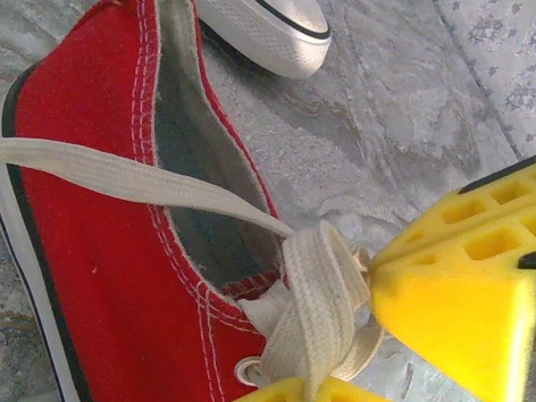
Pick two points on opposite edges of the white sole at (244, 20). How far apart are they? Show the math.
Actual span ≈ 2.4 cm
Edge pixels: (230, 43), (256, 1)
Apparent span = √((256 − 230)² + (43 − 1)²) = 49 px
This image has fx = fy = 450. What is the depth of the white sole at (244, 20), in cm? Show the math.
Distance = focal length × actual span ÷ apparent span = 450 × 2.4 ÷ 49 = 22.0 cm
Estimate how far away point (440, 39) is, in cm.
57.2
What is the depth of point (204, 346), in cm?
9.8
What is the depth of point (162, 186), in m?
0.10
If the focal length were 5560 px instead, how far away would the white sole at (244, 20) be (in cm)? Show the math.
Distance = focal length × actual span ÷ apparent span = 5560 × 2.4 ÷ 49 = 272.3 cm
